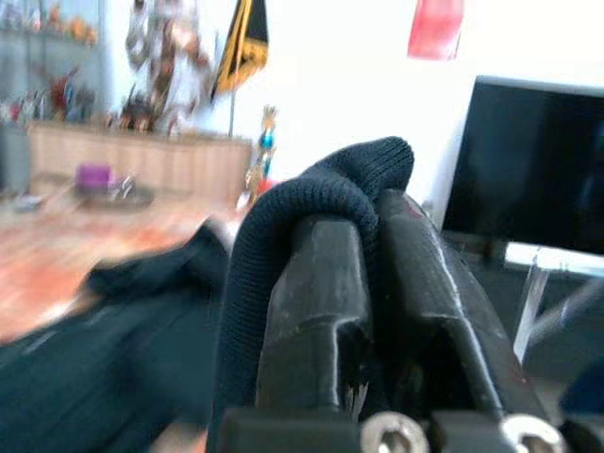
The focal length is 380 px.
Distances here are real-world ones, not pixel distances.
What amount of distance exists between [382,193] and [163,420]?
9.87 inches

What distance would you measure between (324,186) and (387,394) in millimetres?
42

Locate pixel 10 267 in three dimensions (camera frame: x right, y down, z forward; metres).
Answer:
(-0.404, 0.068, 0.524)

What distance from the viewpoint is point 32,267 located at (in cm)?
53.3

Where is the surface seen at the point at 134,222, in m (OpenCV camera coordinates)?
(-0.397, 0.007, 0.897)

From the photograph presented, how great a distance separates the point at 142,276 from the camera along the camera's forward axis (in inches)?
15.69

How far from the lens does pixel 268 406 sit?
62 millimetres

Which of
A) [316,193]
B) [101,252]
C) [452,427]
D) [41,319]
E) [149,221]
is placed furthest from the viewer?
[149,221]

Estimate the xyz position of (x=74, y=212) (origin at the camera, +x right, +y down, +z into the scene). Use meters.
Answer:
(-0.518, -0.014, 0.859)

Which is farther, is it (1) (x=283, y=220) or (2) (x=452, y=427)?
(1) (x=283, y=220)

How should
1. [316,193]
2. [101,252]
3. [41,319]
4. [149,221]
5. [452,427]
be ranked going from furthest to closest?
[149,221]
[101,252]
[41,319]
[316,193]
[452,427]

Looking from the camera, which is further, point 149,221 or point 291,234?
point 149,221

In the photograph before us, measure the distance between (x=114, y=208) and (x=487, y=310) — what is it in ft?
3.171

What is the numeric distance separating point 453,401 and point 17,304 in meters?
0.499

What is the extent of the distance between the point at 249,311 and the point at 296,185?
0.030m

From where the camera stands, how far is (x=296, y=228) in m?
0.078

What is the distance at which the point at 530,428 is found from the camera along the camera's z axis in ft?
0.180

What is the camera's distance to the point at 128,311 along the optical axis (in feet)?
1.188

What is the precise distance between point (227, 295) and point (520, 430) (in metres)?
0.062

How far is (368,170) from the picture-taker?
0.090m

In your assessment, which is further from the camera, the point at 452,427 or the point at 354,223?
the point at 354,223

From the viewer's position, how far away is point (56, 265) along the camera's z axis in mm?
552

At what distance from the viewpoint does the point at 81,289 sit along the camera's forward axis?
48.1 cm
